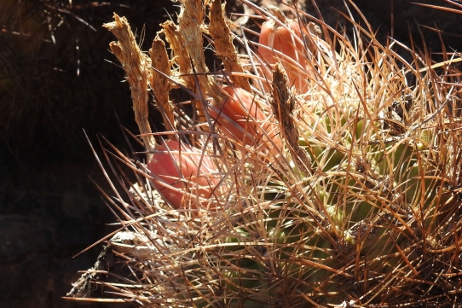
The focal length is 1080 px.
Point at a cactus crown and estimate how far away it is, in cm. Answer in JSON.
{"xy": [287, 193], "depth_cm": 39.2}
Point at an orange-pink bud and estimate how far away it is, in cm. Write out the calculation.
Location: (285, 51)
Edges: (268, 20), (307, 91)
Apparent size = √((307 − 268)² + (91 − 20)²) = 81 px
True size ≈ 3.4 cm
Distance = focal length × true size ÷ apparent size = 1080 × 3.4 ÷ 81 = 45.3 cm
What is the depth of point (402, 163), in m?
0.413
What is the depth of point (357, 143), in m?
0.405
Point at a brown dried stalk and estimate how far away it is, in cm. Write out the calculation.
Location: (133, 73)
Edges: (116, 14), (152, 150)
Apparent size = √((152 − 116)² + (150 − 14)²) = 141 px
True size ≈ 5.4 cm
Distance = focal length × true size ÷ apparent size = 1080 × 5.4 ÷ 141 = 41.4 cm
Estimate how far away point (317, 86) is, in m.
0.430
